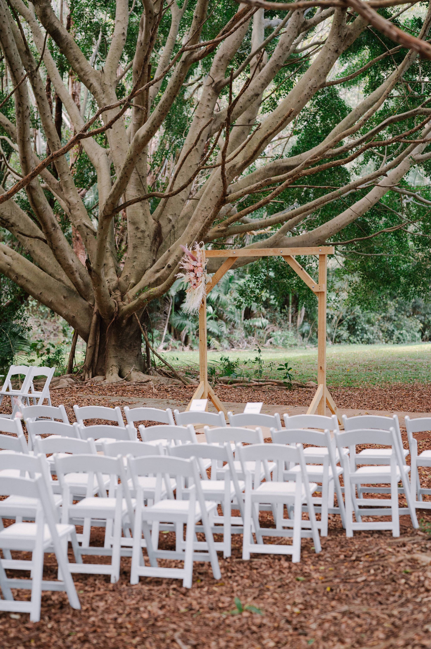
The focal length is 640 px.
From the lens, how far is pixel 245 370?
18594mm

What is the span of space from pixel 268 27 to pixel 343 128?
3.52m

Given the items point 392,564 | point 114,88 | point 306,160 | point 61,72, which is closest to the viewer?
point 392,564

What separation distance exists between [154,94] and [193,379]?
6437 mm

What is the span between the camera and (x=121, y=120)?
13.7m

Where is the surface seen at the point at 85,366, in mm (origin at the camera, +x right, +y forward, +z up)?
(-2899, 14352, -933)

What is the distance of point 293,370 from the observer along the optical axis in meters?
19.3

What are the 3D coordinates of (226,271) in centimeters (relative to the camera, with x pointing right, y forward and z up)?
(16, 936, 77)

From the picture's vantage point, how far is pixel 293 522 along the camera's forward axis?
4.34 meters

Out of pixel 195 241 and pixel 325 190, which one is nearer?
pixel 195 241

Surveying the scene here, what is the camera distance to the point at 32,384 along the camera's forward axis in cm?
1079

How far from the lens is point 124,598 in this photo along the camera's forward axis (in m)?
3.60

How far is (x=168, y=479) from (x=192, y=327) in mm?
25844

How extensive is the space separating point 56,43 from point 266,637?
31.2ft

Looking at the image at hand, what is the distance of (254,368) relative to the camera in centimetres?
1989

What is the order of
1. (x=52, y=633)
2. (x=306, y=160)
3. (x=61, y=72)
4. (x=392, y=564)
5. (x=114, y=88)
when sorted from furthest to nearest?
1. (x=61, y=72)
2. (x=114, y=88)
3. (x=306, y=160)
4. (x=392, y=564)
5. (x=52, y=633)

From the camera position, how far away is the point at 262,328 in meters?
33.5

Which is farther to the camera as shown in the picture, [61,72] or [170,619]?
[61,72]

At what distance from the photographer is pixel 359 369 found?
20.2 metres

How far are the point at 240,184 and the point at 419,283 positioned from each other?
6.43m

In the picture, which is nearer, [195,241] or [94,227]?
[195,241]

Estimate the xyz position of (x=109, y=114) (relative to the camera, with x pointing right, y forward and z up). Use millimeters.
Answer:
(-2092, 12648, 4123)

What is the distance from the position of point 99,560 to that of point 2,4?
21.6 feet
